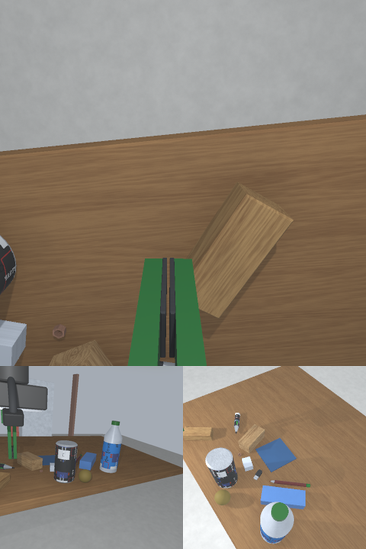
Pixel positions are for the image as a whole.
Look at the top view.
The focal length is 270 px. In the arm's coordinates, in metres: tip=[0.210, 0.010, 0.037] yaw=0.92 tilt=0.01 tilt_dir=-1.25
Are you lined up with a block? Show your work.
Block: pixel (235, 246)
Where the gripper would land: (170, 192)
Error right in the image ≈ 0.043 m
Error up in the image ≈ -0.027 m
Image right, in the arm's axes = (cos(yaw), sin(yaw)) = (cos(0.92), sin(0.92)) = (0.606, 0.796)
Image up, in the arm's axes = (-sin(yaw), cos(yaw)) = (-0.796, 0.606)
Move = error right × image right + error up × image up = 0.043 × (0.606, 0.796) + (-0.027) × (-0.796, 0.606) = (0.048, 0.018) m
Goal = tip + move = (0.210, 0.010) + (0.048, 0.018) = (0.258, 0.028) m
Length of the move = √(0.048² + 0.018²) = 0.051 m
Lined up (within 0.02 m)? 0.051 ≥ 0.02, so no
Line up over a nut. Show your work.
Nut: pixel (59, 333)
Where the gripper would land: (170, 192)
Error right in the image ≈ -0.095 m
Error up in the image ≈ -0.130 m
Image right, in the arm's axes = (cos(yaw), sin(yaw)) = (cos(0.92), sin(0.92)) = (0.606, 0.796)
Image up, in the arm's axes = (-sin(yaw), cos(yaw)) = (-0.796, 0.606)
Move = error right × image right + error up × image up = -0.095 × (0.606, 0.796) + (-0.130) × (-0.796, 0.606) = (0.046, -0.154) m
Goal = tip + move = (0.210, 0.010) + (0.046, -0.154) = (0.256, -0.144) m
Length of the move = √(0.046² + (-0.154)²) = 0.161 m
Lined up before the move (within 0.02 m)? 0.161 ≥ 0.02, so no
